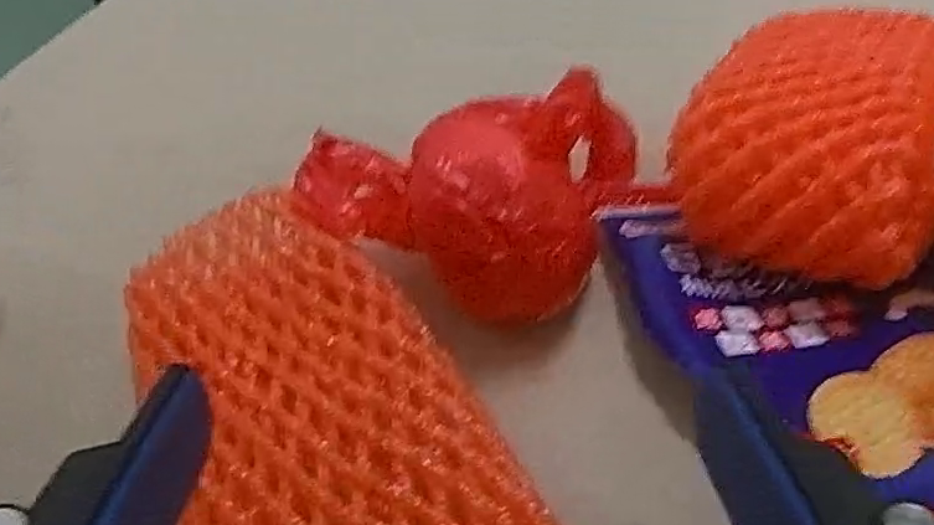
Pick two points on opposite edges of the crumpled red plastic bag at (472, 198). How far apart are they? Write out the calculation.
Actual size ≈ 5.2 cm
Opposite edges: (450, 111), (506, 327)
Apparent size = √((506 - 450)² + (327 - 111)²) = 223 px
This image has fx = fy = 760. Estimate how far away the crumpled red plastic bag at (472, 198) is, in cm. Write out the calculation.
Depth = focal length · actual size / apparent size = 760 · 5.2 / 223 = 17.7 cm
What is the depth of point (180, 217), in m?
0.246
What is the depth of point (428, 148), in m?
0.176
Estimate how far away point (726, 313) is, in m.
0.166
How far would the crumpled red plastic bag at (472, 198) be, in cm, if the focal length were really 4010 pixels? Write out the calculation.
Depth = focal length · actual size / apparent size = 4010 · 5.2 / 223 = 93.5 cm
